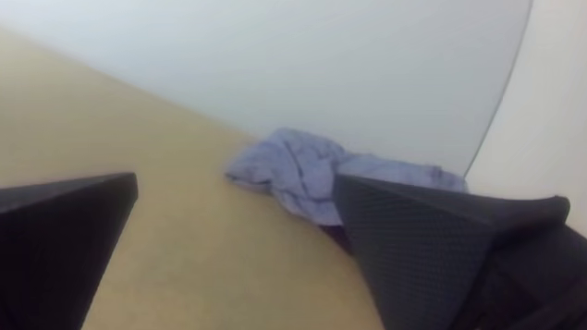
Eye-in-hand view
farthest of the spot at x=311, y=198 and the spot at x=304, y=75: spot at x=304, y=75
depth reading for the spot at x=191, y=287 (cm): 24.1
the spot at x=51, y=74 depth estimate (cm): 42.4
the spot at x=43, y=61 or the spot at x=409, y=190 farther away: spot at x=43, y=61
